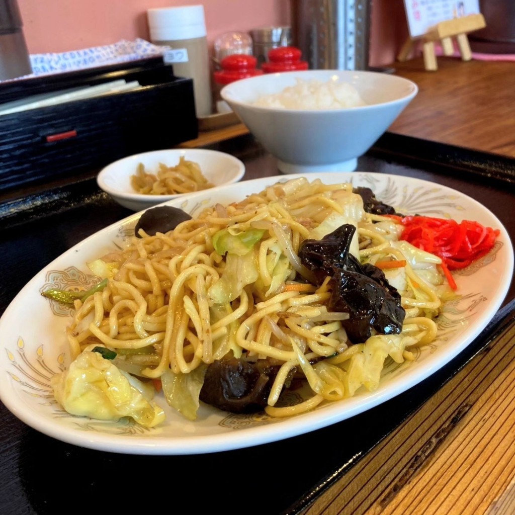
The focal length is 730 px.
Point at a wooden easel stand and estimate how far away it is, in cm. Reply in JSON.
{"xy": [445, 39], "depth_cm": 91.9}
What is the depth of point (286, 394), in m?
0.379
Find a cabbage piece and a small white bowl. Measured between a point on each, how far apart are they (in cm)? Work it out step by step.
Cabbage piece: pixel (104, 392), depth: about 35.9 cm
Small white bowl: pixel (319, 125), depth: about 51.5 cm
Difference in the image plane: about 19.9 cm
Depth difference = 51.5 - 35.9 = 15.6 cm
Straight-line distance = sqrt(difference in the image plane^2 + depth difference^2) = sqrt(19.9^2 + 15.6^2) = 25.3 cm
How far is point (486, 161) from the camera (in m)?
0.540
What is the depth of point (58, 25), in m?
0.646
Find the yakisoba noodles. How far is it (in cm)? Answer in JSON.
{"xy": [248, 305], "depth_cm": 39.5}
